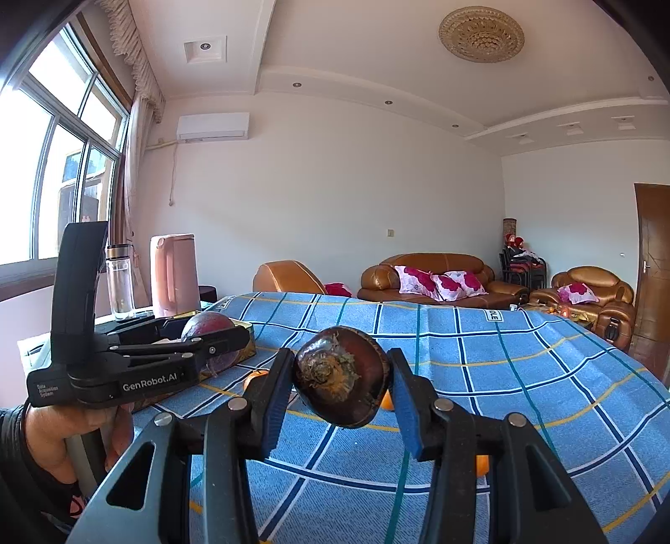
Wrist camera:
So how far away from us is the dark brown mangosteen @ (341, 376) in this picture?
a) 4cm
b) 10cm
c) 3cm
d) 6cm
b)
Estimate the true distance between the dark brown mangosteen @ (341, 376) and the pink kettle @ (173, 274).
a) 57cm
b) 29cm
a)
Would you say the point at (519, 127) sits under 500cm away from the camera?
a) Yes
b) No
a)
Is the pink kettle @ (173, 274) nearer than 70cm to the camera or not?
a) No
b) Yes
b)
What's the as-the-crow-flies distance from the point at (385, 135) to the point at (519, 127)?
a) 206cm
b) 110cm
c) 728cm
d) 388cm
a)
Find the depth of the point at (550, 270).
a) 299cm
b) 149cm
a)
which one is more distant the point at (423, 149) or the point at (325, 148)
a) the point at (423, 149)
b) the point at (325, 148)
a)
